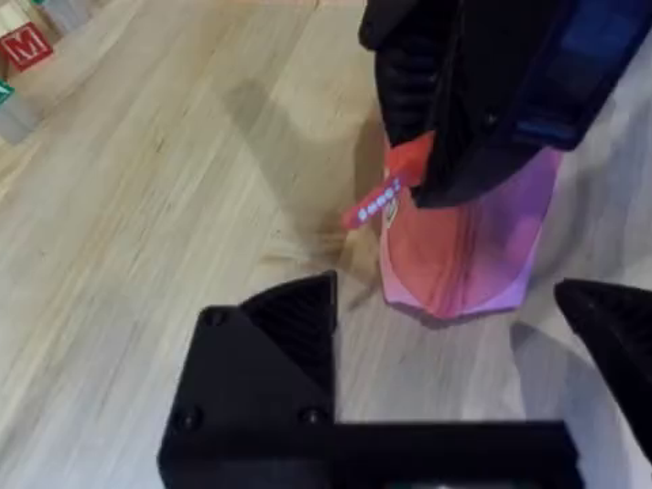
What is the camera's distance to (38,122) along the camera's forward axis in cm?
36.6

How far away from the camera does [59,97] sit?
375mm

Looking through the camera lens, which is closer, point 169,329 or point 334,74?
point 169,329

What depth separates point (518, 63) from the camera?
124 millimetres

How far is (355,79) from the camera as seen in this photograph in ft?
1.169

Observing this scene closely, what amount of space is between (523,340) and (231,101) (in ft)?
0.826

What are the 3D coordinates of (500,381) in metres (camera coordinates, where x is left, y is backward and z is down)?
(-0.094, -0.263, 0.074)

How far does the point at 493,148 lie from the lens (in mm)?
141

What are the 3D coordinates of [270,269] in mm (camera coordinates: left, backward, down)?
(33, -302, 15)

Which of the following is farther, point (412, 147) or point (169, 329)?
point (169, 329)

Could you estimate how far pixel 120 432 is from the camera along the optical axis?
0.271m

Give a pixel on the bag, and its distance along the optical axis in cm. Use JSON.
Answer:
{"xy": [472, 251], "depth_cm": 22.9}

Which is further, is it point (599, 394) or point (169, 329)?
point (169, 329)

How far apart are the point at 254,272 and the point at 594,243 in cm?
20.4

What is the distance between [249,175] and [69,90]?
162 mm

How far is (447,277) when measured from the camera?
238mm

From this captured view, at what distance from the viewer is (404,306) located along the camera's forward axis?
0.284 meters

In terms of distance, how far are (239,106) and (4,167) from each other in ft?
0.552
